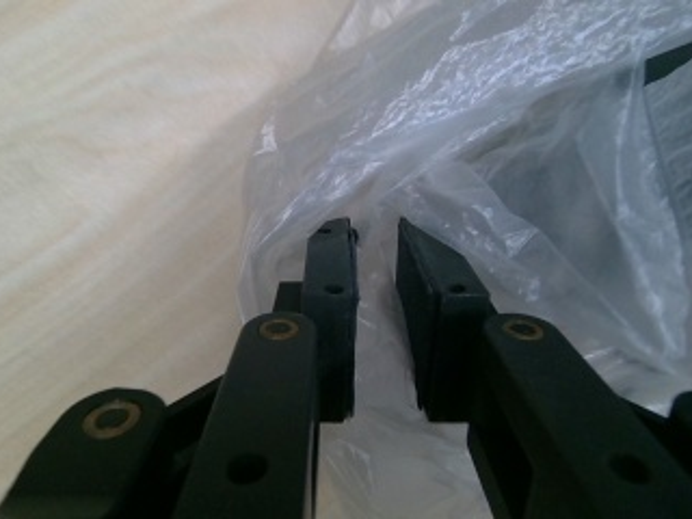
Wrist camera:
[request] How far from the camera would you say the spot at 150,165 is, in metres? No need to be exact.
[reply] I'd say 0.13 metres.
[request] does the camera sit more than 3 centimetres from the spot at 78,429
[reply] yes
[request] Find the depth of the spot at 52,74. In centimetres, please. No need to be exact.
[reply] 13 centimetres or so.
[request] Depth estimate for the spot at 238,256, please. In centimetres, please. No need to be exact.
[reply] The depth is 13 centimetres.
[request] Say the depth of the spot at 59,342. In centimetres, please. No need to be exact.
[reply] About 12 centimetres.
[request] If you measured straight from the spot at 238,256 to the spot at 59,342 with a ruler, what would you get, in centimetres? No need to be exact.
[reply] Straight line: 5 centimetres.
